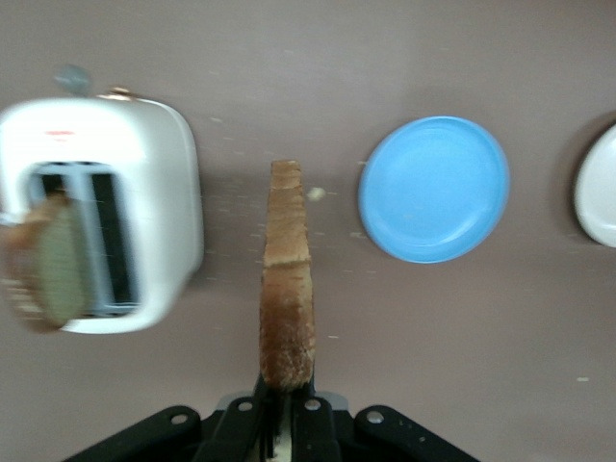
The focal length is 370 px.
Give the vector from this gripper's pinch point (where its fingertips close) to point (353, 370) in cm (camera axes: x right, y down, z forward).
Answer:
(7.9, 15.5, 43.4)

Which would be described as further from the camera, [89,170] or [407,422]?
[89,170]

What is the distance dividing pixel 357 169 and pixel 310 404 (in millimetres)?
410

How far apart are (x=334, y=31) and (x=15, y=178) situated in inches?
14.32

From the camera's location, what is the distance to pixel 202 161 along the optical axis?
47.7cm

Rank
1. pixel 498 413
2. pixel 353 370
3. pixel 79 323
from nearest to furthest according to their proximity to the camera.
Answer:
pixel 79 323 → pixel 353 370 → pixel 498 413

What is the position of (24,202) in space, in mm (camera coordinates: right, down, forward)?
(-247, -28, 319)

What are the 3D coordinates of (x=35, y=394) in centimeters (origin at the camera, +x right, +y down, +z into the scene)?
(-41.9, 24.1, 56.2)

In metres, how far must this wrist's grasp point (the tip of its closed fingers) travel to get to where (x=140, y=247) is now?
0.232

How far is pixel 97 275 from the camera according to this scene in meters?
0.348

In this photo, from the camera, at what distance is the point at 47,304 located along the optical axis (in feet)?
0.948

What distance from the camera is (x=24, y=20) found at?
1.353ft

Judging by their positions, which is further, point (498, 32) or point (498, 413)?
point (498, 413)

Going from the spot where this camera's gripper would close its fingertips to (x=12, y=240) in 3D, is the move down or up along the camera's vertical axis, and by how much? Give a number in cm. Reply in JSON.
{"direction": "up", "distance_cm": 5.9}

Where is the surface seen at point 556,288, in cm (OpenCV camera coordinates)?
(38.6, 8.3, 58.1)

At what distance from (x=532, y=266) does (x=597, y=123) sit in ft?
0.705

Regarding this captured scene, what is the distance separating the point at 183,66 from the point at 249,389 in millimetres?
474

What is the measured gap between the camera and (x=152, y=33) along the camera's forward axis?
16.81 inches

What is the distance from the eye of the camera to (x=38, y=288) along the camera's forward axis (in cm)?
27.9

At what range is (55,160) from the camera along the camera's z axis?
310 mm

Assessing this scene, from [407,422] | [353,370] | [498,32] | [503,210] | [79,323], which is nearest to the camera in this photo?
[407,422]

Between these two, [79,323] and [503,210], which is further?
[503,210]

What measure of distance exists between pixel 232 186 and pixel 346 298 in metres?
0.233

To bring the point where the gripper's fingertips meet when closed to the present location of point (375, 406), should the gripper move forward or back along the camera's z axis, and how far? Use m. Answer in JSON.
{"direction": "back", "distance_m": 0.052}

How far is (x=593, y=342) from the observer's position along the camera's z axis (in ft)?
2.036

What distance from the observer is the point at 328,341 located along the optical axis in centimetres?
57.7

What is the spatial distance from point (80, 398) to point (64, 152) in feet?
1.453
